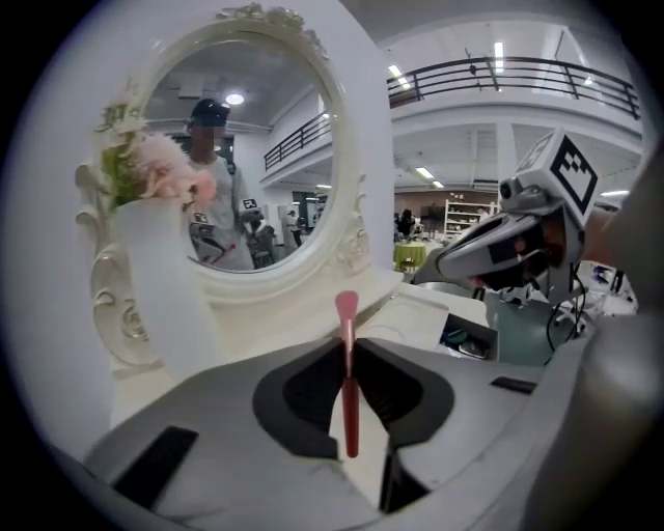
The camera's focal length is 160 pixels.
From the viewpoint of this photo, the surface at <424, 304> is 0.349m away.
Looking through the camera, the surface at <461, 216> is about 3.923m away.
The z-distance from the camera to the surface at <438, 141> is 2.054m.
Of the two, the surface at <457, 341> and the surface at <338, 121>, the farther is the surface at <338, 121>.
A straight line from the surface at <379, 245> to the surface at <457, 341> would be 0.431m long.
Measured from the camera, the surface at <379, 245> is 0.614m away.
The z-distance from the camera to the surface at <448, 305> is 0.446m.
